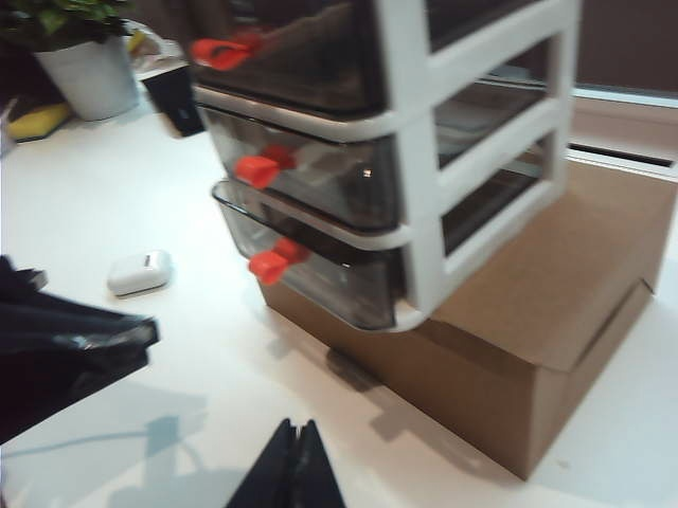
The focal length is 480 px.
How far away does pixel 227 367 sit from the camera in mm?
354

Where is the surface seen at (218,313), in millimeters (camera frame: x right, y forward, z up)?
(-106, 403, -51)

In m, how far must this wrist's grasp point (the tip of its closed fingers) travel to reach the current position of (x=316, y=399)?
0.23

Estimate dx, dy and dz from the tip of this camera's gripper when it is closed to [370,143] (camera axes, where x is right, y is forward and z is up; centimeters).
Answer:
(1.8, 8.2, 7.8)

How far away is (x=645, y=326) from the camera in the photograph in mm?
319

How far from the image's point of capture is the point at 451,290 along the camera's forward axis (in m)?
0.24

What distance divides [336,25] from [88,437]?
0.31 metres

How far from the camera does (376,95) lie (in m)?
0.17

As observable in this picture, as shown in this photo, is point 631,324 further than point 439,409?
Yes

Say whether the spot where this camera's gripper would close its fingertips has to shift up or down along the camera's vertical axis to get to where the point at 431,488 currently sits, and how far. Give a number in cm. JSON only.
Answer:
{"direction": "down", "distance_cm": 8.9}

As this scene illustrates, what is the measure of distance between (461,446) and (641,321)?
0.506 ft

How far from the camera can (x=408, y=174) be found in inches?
7.40

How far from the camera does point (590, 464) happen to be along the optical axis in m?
0.26

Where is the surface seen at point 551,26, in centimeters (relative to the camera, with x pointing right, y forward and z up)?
(9.6, 22.6, 10.5)

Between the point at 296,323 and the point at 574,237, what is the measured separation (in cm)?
20.7

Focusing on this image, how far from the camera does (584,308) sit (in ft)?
0.74

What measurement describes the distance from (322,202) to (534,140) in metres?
0.12

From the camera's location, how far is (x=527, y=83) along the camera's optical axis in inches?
9.82

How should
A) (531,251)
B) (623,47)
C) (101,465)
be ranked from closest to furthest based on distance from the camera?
1. (531,251)
2. (101,465)
3. (623,47)

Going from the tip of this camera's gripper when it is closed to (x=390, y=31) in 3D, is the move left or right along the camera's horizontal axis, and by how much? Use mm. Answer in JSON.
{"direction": "right", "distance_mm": 24}

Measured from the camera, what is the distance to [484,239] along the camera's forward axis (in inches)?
9.94

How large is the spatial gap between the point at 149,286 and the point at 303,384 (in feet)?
0.65

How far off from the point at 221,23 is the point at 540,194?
0.626 ft

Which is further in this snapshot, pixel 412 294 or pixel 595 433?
pixel 595 433

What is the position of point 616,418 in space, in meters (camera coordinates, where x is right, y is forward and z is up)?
(0.153, 0.273, -0.094)

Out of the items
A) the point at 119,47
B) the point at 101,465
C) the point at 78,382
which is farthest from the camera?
the point at 119,47

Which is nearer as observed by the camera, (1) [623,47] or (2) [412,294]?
(2) [412,294]
